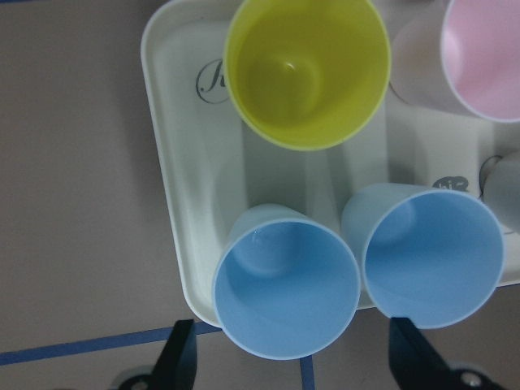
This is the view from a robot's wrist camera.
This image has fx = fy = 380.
Is the separation between the yellow cup near [307, 69] and the tool tip below 10 centimetres? no
How much must you move, and which ways, to put your fingers on the pink cup near [483, 58]? 12.9 centimetres to the right, then 13.7 centimetres up, then 9.4 centimetres forward
Along the gripper's axis, how far is the IKEA cup near [286, 291] ahead of the jaws? about 9.0 centimetres
